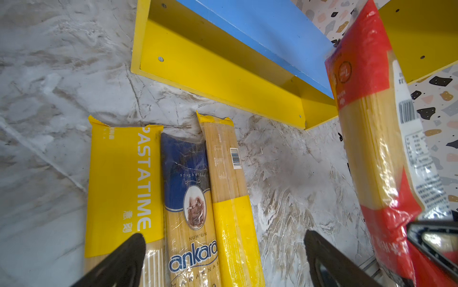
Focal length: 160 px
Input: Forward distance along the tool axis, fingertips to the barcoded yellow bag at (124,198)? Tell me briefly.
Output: Approx. 8.6 cm.
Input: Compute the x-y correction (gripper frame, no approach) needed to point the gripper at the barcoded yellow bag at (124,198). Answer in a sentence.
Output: To center the barcoded yellow bag at (124,198) on the tool axis, the gripper moves 11.7 cm left and 4.3 cm down.
